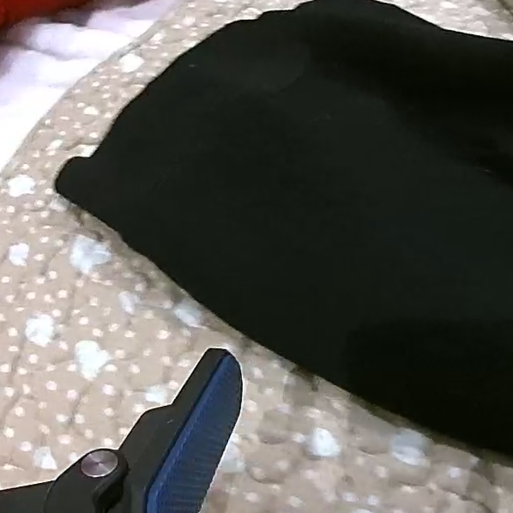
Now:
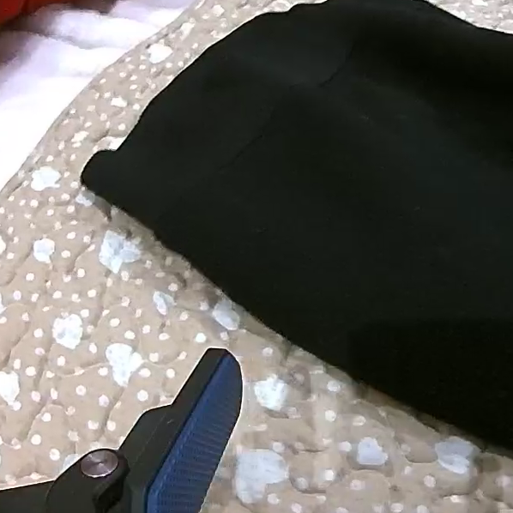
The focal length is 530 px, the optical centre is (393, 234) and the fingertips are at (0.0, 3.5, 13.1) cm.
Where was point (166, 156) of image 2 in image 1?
[136, 162]
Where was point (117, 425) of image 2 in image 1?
[85, 418]
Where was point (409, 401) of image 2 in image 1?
[362, 393]
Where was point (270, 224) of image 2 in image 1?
[231, 224]
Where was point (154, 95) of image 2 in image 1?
[125, 104]
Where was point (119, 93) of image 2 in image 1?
[92, 103]
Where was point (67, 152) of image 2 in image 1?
[42, 160]
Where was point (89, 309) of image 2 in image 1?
[60, 309]
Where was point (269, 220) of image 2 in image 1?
[230, 221]
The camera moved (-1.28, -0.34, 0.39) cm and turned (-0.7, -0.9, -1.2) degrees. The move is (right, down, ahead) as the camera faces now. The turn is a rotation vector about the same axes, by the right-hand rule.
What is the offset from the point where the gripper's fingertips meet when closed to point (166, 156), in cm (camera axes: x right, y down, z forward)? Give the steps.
Same point in image 1: (136, 162)
Lens distortion: too large to triangulate
Depth ≈ 19.9 cm
Right of the camera ≈ -9.2 cm
Down from the camera ≈ -3.1 cm
Offset = (right, down, depth) − fingertips = (-9.2, -3.1, 19.9) − (0.0, 3.5, 13.1) = (-9.2, -6.6, 6.8) cm
Would closing now pinch that exact spot? no
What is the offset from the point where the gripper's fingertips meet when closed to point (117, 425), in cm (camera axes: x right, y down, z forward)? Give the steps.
Same point in image 1: (85, 418)
Lens distortion: too large to triangulate
Depth ≈ 14.0 cm
Right of the camera ≈ -8.5 cm
Down from the camera ≈ 5.9 cm
Offset = (right, down, depth) − fingertips = (-8.5, 5.9, 14.0) − (0.0, 3.5, 13.1) = (-8.5, 2.4, 0.9) cm
Would closing now pinch that exact spot? no
